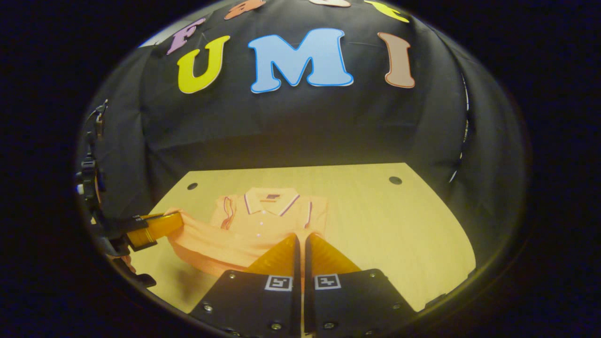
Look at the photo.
[INFO] depth reading for the spot at 193,167: 25.0 inches
[INFO] distance camera to the spot at 371,178: 20.0 inches
[INFO] Euclidean the spot at 391,155–the spot at 360,81: 14.4 inches
[INFO] the spot at 391,155 farther than the spot at 340,201 by: 5.4 inches
[INFO] estimated 3D distance, the spot at 394,161 to the spot at 340,201: 14.7 inches
[INFO] the spot at 404,79 camera distance: 13.3 inches
